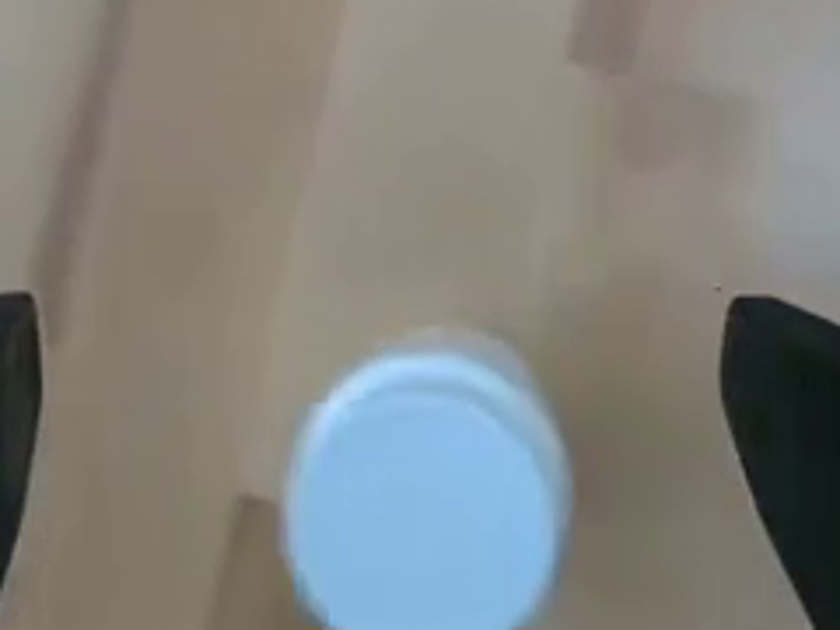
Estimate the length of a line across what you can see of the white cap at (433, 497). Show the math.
Actual size ≈ 4.2 cm
Edge pixels: (288, 497), (568, 497)
Size in the image = 568 - 288 = 280 px
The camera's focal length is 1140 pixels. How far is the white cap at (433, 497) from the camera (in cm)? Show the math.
Distance from the camera = focal length × actual size / size in the image = 1140 × 4.2 / 280 = 17.1 cm
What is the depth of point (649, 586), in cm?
22.8
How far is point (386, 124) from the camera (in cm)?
24.6
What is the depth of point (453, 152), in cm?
24.2
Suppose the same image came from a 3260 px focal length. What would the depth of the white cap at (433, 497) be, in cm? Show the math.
Distance from the camera = focal length × actual size / size in the image = 3260 × 4.2 / 280 = 48.9 cm
